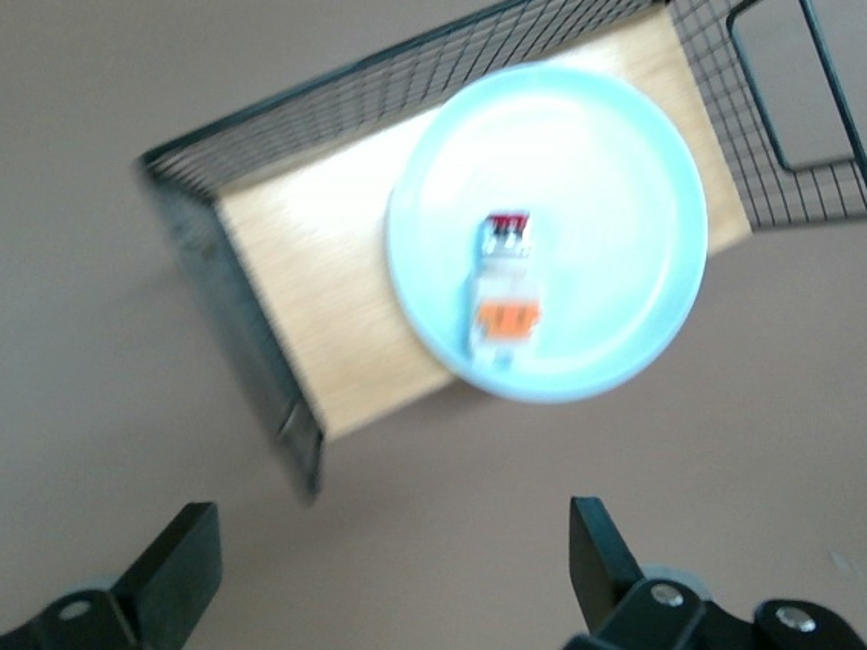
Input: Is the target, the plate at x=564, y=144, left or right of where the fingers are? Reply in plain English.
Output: Right, that's it.
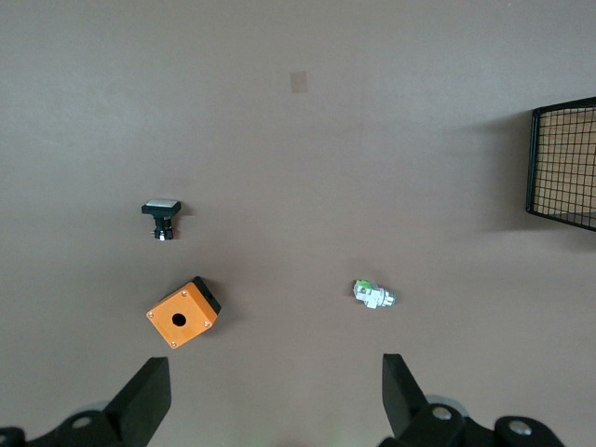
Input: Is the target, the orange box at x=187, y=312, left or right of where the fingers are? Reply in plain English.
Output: Left, that's it.
